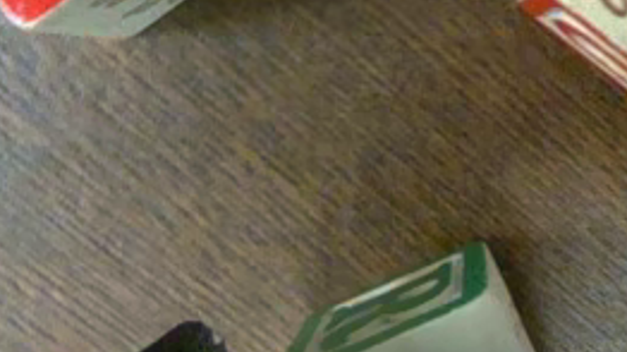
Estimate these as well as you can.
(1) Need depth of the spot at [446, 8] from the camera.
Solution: 0.117 m
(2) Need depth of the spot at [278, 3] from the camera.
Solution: 0.122 m
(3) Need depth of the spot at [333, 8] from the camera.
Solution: 0.120 m
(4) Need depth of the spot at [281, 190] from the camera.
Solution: 0.126 m
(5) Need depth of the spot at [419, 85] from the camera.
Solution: 0.120 m
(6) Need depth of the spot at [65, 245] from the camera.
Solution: 0.133 m
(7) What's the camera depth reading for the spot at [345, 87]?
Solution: 0.122 m
